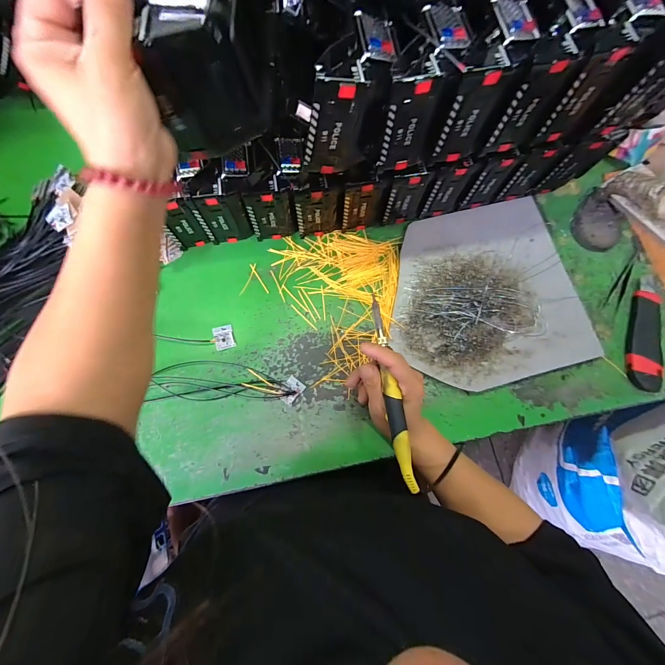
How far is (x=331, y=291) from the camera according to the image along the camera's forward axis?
0.46 m

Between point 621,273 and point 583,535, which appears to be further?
point 583,535

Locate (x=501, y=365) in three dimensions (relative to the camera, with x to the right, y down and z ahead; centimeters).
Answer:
(22.5, 4.4, 42.9)

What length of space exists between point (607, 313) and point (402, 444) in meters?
0.38

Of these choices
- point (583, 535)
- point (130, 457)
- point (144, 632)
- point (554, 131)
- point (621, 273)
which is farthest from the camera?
point (583, 535)

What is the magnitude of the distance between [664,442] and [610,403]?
18.3 cm

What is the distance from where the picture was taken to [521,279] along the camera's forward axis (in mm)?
464

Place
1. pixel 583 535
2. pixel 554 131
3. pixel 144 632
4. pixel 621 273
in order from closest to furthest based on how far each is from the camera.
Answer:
pixel 144 632
pixel 554 131
pixel 621 273
pixel 583 535

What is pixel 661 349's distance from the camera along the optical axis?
435 mm

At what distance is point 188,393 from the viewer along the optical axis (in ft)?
1.38

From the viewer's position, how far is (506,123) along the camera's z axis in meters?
0.32

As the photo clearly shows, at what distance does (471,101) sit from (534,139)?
12.4cm

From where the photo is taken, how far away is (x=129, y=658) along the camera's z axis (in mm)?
180

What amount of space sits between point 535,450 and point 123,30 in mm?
1119

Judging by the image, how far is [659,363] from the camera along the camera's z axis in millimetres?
430

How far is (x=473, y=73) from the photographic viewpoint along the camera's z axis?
263 millimetres

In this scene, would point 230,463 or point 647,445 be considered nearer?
point 230,463

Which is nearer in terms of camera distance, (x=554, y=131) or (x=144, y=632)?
(x=144, y=632)

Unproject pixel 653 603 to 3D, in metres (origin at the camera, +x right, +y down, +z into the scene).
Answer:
(1.005, 0.849, 1.005)

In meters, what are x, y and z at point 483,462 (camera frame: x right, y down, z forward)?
(0.511, 0.441, 1.087)

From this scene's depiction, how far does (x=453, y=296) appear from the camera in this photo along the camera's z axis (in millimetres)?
450

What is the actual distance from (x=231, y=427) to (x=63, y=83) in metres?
0.35

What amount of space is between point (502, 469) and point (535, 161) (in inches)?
39.16
